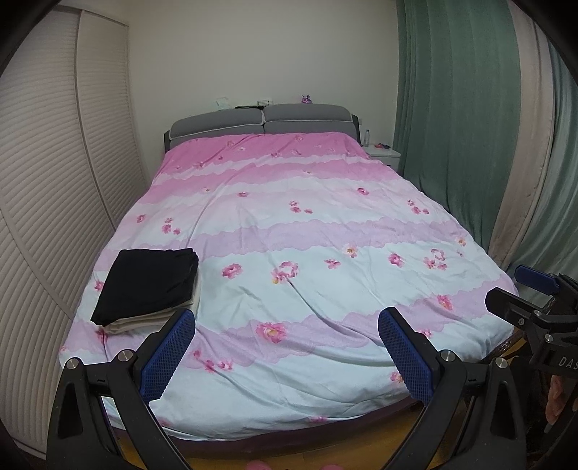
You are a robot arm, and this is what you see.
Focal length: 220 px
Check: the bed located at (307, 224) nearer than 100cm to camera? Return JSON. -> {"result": true}
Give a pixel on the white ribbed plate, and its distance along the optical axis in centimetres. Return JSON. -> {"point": null, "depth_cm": null}
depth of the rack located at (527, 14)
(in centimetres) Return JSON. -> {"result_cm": null}
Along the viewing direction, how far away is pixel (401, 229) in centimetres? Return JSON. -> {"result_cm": 80.8}
